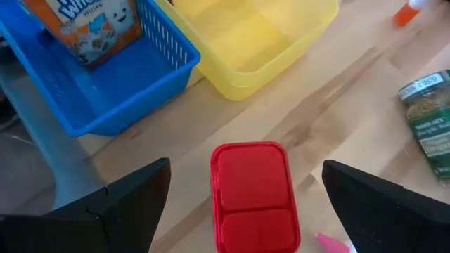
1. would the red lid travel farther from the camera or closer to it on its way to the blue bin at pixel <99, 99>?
farther
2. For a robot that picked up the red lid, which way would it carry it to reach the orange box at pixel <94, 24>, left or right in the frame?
left
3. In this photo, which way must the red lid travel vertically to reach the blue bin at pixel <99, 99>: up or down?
up
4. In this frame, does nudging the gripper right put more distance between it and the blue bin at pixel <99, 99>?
yes
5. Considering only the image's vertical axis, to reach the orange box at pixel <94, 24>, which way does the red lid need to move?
up
